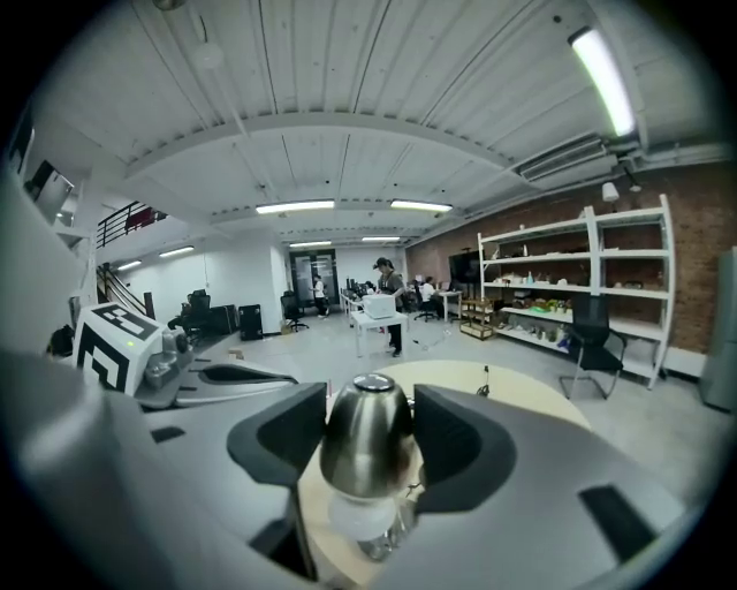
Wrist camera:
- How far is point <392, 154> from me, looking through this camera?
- It's 182.8 cm away.
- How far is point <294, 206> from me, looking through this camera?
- It's 223.0 cm away.
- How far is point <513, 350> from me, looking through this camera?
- It's 212.3 cm away.
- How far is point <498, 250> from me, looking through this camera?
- It's 286.4 cm away.
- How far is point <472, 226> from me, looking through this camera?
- It's 360.1 cm away.
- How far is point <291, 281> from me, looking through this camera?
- It's 518.9 cm away.
